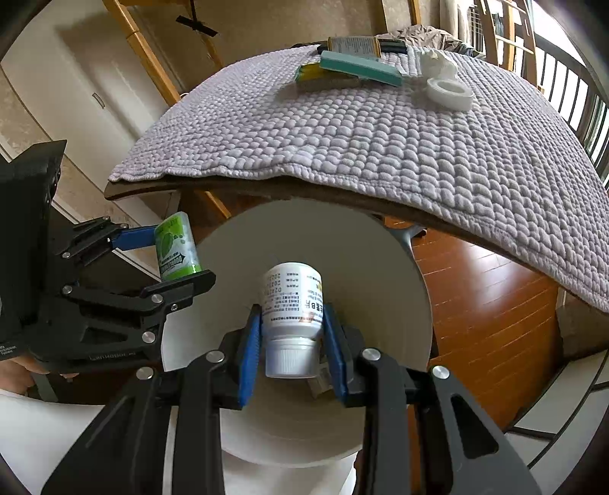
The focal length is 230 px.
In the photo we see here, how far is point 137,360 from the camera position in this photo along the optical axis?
8.7 centimetres

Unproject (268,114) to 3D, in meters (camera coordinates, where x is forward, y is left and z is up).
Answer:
(0.208, 0.025, 0.146)

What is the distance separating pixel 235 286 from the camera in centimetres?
30.3

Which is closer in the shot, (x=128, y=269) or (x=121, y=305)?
(x=121, y=305)

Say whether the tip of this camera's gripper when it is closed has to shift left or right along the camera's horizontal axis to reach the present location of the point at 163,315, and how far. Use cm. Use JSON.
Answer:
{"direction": "left", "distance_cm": 7.0}

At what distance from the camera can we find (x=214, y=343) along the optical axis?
27.6cm

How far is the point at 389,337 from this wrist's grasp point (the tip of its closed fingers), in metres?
0.11

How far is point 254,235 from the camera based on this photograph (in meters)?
0.28

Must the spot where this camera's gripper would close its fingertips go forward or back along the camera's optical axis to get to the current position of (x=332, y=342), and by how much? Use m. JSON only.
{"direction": "back", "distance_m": 0.041}

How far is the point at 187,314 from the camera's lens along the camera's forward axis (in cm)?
25.7

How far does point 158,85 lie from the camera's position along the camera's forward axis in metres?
0.77

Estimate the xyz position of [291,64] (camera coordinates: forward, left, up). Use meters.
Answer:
(0.296, 0.003, 0.321)

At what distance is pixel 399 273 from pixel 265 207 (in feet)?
0.54

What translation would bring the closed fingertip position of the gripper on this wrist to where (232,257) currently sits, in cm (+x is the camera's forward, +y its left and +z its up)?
(16.2, 7.8, 3.6)

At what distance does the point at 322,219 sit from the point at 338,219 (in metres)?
0.02

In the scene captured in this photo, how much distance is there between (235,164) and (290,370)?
0.518 ft

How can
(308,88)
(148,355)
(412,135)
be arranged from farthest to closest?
(308,88) > (412,135) > (148,355)

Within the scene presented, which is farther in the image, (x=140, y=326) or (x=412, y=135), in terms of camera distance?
(x=412, y=135)

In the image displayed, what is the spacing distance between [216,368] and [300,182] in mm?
125

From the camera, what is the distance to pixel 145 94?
3.907 ft

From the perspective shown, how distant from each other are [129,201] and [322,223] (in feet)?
4.36

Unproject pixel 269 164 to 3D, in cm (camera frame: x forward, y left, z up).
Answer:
(16.2, 1.7, 6.7)

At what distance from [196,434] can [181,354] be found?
21.6 cm

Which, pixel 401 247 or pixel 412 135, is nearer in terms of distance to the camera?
pixel 412 135

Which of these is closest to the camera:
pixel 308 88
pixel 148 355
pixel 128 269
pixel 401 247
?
pixel 148 355

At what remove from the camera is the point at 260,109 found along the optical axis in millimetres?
219

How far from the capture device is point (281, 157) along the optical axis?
15.9 cm
